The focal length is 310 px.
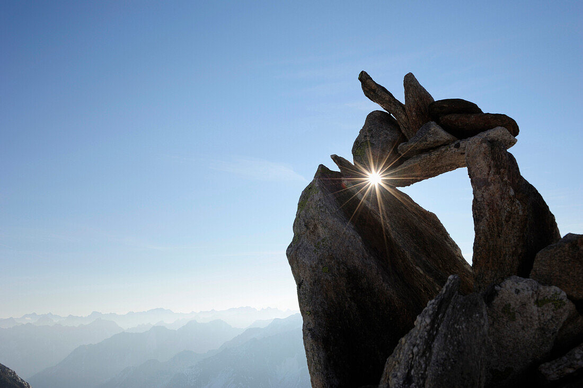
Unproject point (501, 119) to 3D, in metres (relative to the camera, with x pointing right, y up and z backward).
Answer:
(10.98, 3.90, -16.45)

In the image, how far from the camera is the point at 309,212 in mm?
18375

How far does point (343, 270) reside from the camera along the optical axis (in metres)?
16.5

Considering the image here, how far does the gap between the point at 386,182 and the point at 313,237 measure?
726cm

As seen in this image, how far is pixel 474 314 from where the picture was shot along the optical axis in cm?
943

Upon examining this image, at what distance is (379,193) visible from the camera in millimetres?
20812

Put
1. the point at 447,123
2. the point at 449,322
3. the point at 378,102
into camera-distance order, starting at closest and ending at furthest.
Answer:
the point at 449,322
the point at 447,123
the point at 378,102

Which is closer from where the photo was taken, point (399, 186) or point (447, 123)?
point (447, 123)

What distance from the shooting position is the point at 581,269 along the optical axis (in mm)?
10516

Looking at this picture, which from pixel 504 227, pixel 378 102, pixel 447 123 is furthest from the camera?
pixel 378 102

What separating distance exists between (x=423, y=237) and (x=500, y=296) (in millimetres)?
10292

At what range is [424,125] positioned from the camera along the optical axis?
1842cm

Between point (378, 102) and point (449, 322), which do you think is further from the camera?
point (378, 102)

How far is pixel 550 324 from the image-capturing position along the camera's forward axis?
10047mm

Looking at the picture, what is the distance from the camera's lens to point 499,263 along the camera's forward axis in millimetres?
13055

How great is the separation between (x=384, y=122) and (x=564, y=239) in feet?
41.8

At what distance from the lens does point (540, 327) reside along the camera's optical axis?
10062mm

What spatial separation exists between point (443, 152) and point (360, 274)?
8.58m

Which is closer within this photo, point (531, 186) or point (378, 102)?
point (531, 186)

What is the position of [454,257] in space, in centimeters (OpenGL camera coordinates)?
(1096, -426, -2112)

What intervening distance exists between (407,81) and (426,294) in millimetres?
12610

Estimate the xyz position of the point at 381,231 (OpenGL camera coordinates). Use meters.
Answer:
(5.42, -2.29, -18.95)

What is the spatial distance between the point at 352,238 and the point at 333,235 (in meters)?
1.00
